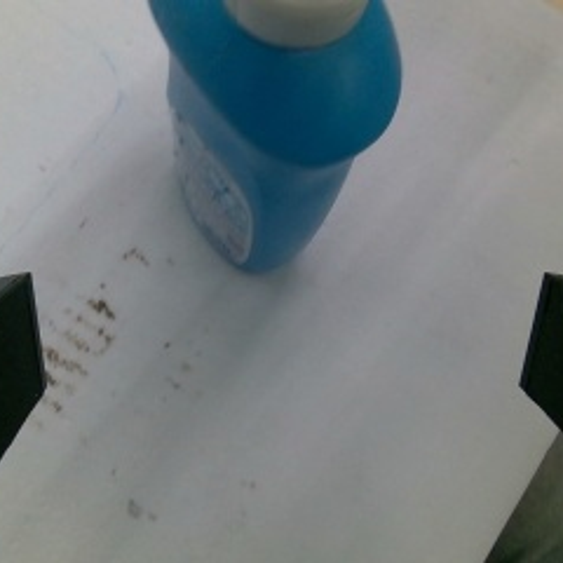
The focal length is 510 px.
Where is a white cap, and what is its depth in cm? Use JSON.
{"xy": [301, 24], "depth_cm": 10.2}
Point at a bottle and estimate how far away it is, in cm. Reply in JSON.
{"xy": [287, 64], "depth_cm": 11.3}
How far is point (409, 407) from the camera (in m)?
0.271
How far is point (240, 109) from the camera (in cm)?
12.2
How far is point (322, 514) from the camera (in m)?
0.261
